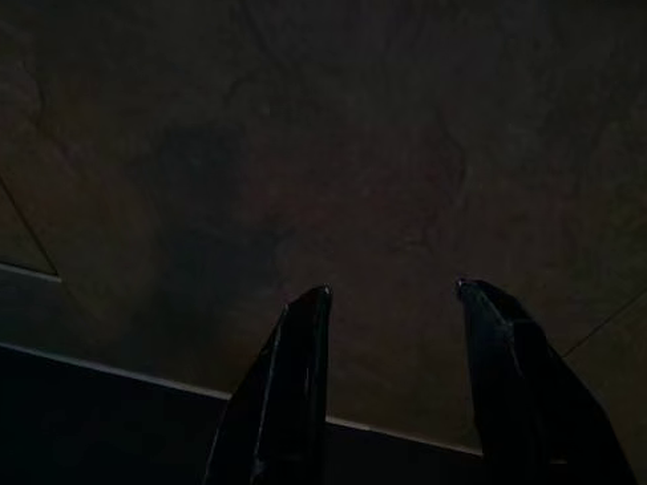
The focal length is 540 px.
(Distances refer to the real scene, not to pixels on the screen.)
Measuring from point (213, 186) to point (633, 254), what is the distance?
286 millimetres

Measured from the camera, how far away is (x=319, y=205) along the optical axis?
360 mm

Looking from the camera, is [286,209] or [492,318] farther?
[286,209]

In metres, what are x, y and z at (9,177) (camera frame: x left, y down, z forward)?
(0.240, -0.050, 0.422)

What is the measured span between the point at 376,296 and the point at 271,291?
92mm

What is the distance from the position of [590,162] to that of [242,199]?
0.731 feet

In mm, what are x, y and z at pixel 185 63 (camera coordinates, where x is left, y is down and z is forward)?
(75, -98, 293)

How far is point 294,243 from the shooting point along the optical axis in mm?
403

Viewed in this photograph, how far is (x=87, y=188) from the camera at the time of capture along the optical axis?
0.410 meters

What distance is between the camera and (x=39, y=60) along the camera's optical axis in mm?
318

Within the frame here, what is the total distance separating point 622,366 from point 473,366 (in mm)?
436

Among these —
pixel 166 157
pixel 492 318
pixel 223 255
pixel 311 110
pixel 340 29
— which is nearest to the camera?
pixel 492 318

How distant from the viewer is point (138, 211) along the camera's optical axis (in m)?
0.418

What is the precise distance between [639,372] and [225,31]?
44.7cm

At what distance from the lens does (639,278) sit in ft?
1.185

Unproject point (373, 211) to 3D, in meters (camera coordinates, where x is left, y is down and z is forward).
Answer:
(-0.034, -0.021, 0.354)

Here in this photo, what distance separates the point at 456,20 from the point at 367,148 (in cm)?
9.2

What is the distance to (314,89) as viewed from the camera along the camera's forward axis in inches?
11.23

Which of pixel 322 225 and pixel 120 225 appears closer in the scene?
pixel 322 225

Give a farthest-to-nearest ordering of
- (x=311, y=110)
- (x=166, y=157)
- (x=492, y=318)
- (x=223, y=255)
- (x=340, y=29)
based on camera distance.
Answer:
(x=223, y=255), (x=166, y=157), (x=311, y=110), (x=340, y=29), (x=492, y=318)

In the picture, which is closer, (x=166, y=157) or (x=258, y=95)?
(x=258, y=95)

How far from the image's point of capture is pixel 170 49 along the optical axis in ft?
0.945

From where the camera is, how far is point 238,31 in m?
0.268
